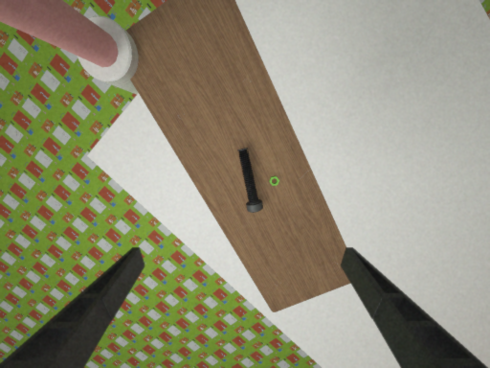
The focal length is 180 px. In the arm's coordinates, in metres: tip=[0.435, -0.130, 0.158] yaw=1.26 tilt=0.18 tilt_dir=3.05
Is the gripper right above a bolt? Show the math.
Bolt: at (249, 182)
Going straight down, the gripper lands at: (248, 174)
Offset right in the picture: about 0.001 m
Offset up in the picture: about -0.014 m
Picture right, in the arm's axes = (cos(yaw), sin(yaw)) = (cos(1.26), sin(1.26)) = (0.306, 0.952)
Picture up, in the arm's axes = (-sin(yaw), cos(yaw)) = (-0.952, 0.306)
Move = offset right * picture right + offset up * picture up = 0.001 * (0.306, 0.952) + (-0.014) * (-0.952, 0.306) = (0.014, -0.003) m
New position = tip + move = (0.435, -0.130) + (0.014, -0.003) = (0.449, -0.133) m
Distance to move = sqrt(0.014^2 + (-0.003)^2) = 0.014 m
Lined up (within 0.02 m)? 0.014 < 0.02, so yes
